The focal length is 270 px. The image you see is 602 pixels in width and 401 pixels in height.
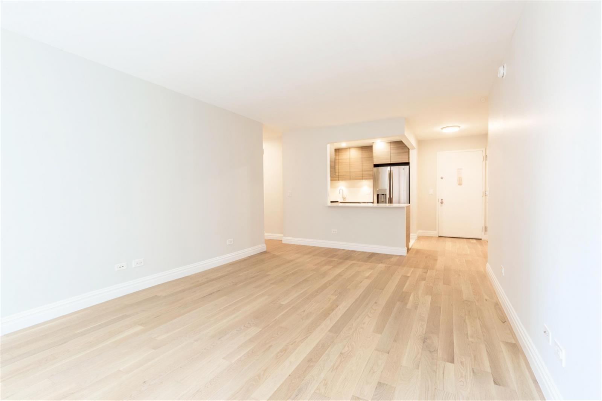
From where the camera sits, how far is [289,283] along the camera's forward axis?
11.7 feet

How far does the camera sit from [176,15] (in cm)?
220

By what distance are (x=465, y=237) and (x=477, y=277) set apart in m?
3.68

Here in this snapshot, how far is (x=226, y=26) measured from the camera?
2.34 metres

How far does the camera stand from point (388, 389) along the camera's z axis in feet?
5.25

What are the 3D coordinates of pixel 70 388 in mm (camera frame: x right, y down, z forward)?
(-1384, 1132, 1638)

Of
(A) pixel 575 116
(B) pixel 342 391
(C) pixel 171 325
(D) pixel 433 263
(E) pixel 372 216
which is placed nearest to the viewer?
(A) pixel 575 116

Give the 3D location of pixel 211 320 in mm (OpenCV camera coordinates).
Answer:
(-828, 1116, 2525)

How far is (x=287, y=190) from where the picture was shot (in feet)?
21.0

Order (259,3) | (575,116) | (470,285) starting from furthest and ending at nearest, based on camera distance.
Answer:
(470,285), (259,3), (575,116)

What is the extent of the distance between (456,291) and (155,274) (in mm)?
3743

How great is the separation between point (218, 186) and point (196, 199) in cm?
49

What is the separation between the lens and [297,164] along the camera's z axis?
6219mm

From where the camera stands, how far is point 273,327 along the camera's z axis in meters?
2.38

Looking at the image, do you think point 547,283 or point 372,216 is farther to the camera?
point 372,216

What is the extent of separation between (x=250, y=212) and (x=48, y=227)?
297cm

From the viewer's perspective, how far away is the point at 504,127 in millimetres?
2801

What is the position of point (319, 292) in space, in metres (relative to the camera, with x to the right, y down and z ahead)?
(0.22, 1.09, 3.20)

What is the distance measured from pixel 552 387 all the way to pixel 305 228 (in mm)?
4947

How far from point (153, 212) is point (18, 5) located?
219 centimetres

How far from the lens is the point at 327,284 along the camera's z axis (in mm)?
3480

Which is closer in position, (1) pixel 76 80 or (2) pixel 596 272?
(2) pixel 596 272

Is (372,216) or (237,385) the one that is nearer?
(237,385)
